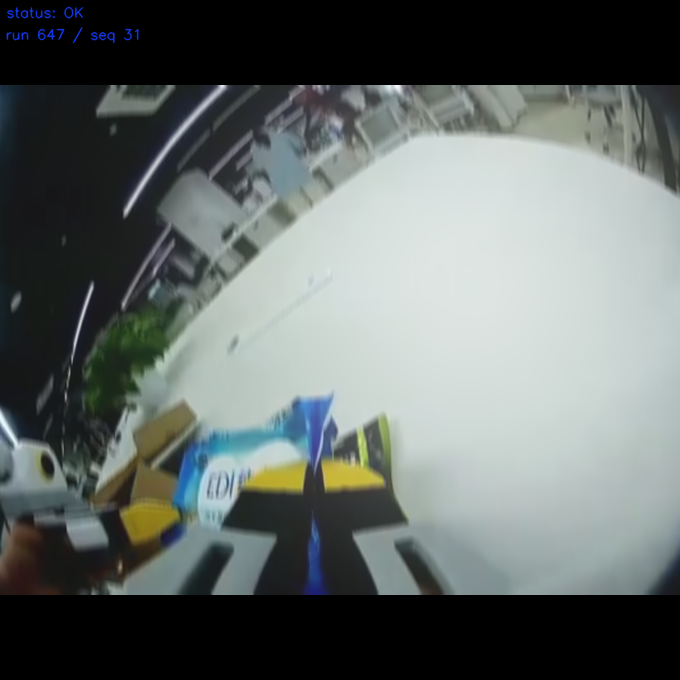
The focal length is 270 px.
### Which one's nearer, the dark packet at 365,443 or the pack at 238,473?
The pack

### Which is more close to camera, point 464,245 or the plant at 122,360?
Point 464,245

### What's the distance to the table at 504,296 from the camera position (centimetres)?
19.5 cm

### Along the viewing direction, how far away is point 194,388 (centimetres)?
54.4 cm

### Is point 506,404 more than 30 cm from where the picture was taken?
No

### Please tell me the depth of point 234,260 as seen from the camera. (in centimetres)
412.9 cm

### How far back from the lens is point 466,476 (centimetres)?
13.7 cm

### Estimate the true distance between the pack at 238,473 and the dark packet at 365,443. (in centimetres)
8.7 cm

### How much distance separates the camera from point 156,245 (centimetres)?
480.1 cm

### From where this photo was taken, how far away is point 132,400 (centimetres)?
64.1 cm

